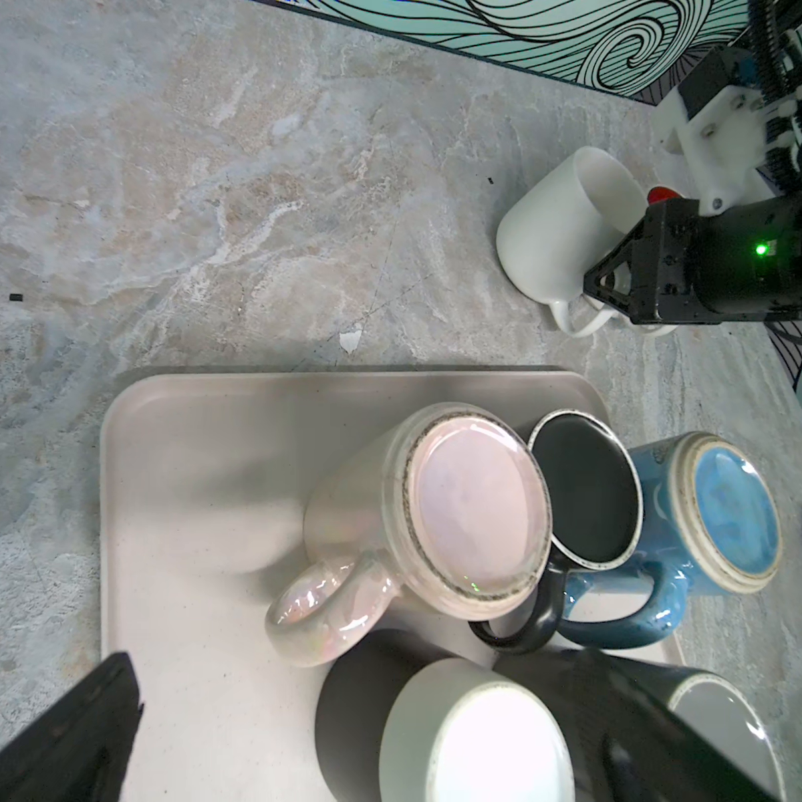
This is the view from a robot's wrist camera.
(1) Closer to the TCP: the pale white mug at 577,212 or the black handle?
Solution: The black handle
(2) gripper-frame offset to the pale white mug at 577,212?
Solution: Right by 0.173 m, up by 0.059 m and forward by 0.309 m
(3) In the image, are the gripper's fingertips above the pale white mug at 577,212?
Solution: No
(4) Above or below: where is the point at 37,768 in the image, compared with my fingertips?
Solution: Below
